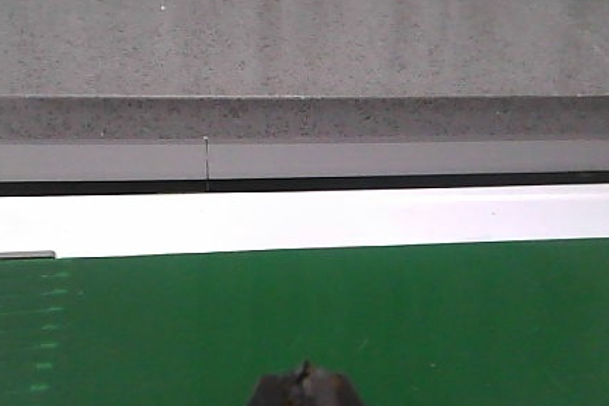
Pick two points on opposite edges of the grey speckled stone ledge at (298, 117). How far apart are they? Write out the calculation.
Actual span ≈ 3.6 cm
Opposite edges: (298, 99), (298, 140)
Span in pixels = 140 − 99 = 41 px
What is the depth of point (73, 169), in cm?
59.5
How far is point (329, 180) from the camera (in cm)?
63.5
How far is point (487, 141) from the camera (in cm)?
62.0
